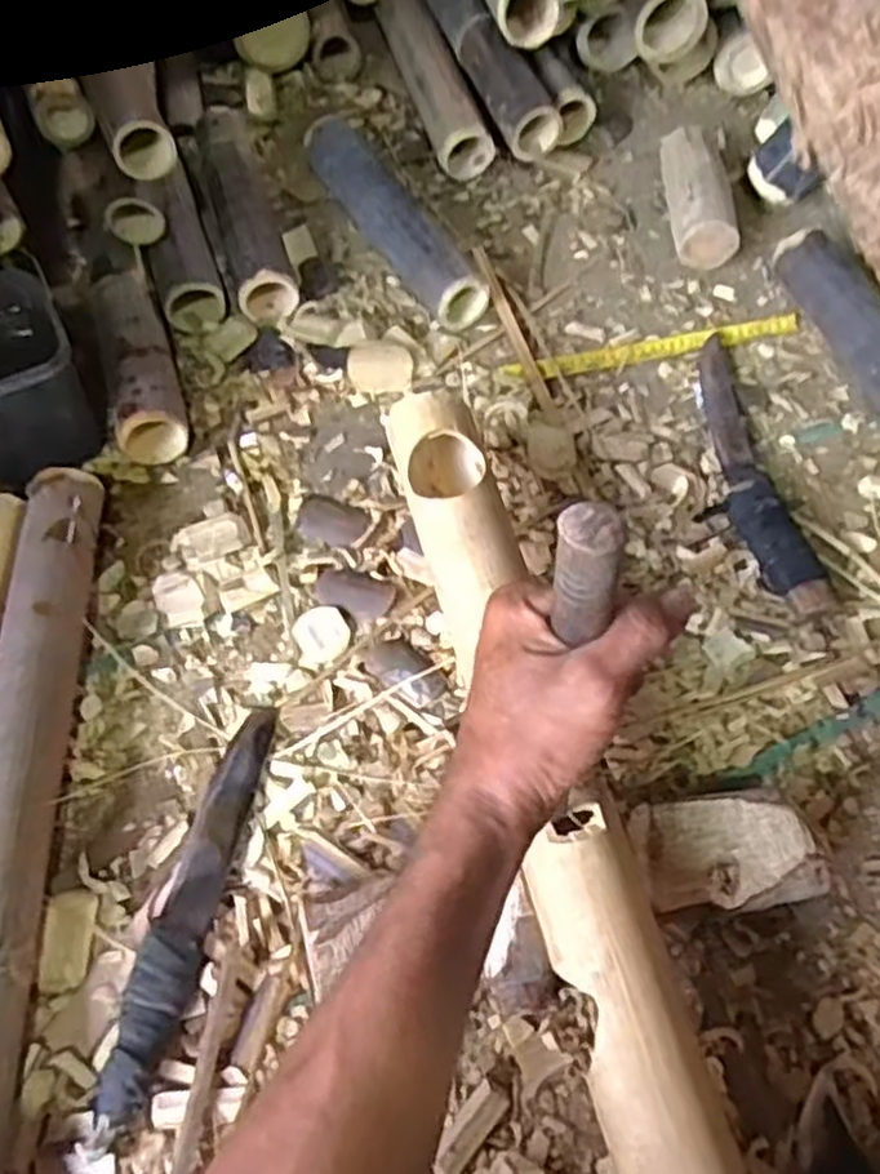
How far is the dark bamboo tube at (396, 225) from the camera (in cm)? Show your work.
Opposite edges: (314, 122), (477, 324)
Actual span ≈ 24.9 cm
Span in the image = √((477 - 314)² + (324 - 122)²) = 260 px
Focal length ≈ 890 px
Distance = focal length × actual span / span in the image = 890 × 24.9 / 260 = 85.2 cm
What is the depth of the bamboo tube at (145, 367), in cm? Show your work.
Opposite edges: (116, 273), (160, 465)
Actual span ≈ 16.8 cm
Span in the image = √((160 - 116)² + (465 - 273)²) = 197 px
Distance = focal length × actual span / span in the image = 890 × 16.8 / 197 = 75.9 cm
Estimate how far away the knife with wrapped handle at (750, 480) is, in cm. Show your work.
Opposite edges: (700, 353), (814, 616)
Actual span ≈ 24.2 cm
Span in the image = √((814 - 700)² + (616 - 353)²) = 287 px
Distance = focal length × actual span / span in the image = 890 × 24.2 / 287 = 75.0 cm
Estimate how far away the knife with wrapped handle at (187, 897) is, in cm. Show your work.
Opposite edges: (253, 709), (113, 1134)
Actual span ≈ 28.8 cm
Span in the image = √((253 - 113)² + (1134 - 709)²) = 447 px
Distance = focal length × actual span / span in the image = 890 × 28.8 / 447 = 57.3 cm
